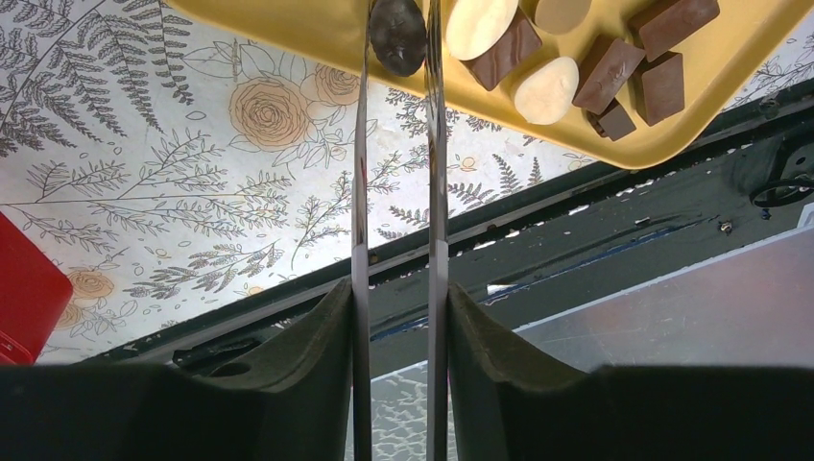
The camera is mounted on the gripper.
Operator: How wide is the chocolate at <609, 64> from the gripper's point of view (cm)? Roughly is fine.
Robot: From the image, the width of the chocolate at <609, 64> is estimated at 2cm.
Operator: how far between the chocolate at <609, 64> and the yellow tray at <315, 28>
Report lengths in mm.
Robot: The Euclidean distance from the chocolate at <609, 64> to the yellow tray at <315, 28> measures 144mm.
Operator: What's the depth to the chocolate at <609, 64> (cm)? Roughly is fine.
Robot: The chocolate at <609, 64> has a depth from the camera of 20cm.
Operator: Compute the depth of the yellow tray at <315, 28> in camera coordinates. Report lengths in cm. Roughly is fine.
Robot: The camera is separated from the yellow tray at <315, 28> by 18cm.
